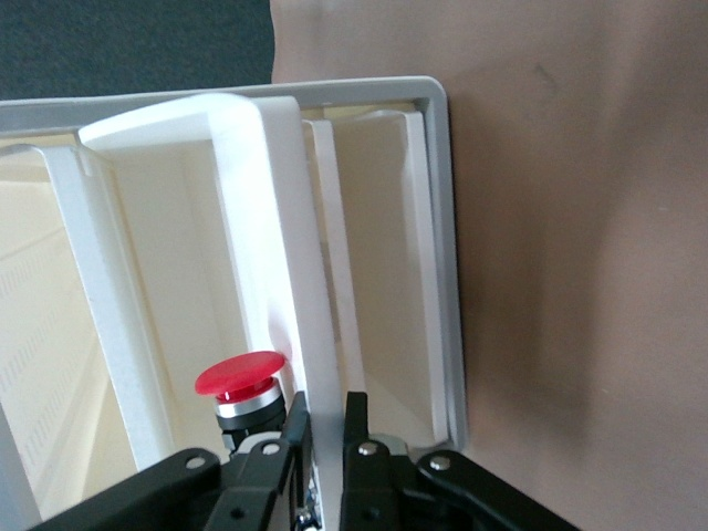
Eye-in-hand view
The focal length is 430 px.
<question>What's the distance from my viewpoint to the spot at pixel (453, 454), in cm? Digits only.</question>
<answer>11</answer>
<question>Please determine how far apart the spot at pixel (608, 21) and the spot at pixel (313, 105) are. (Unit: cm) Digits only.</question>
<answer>14</answer>
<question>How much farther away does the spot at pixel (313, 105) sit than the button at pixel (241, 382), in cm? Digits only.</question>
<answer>8</answer>
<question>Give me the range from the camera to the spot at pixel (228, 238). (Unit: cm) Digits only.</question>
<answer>26</answer>
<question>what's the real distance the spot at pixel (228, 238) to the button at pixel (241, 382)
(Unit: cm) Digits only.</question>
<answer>12</answer>
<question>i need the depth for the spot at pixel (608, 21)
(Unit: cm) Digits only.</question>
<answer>18</answer>
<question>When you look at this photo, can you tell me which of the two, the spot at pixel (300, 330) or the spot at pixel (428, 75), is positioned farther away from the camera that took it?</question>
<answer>spot at pixel (428, 75)</answer>
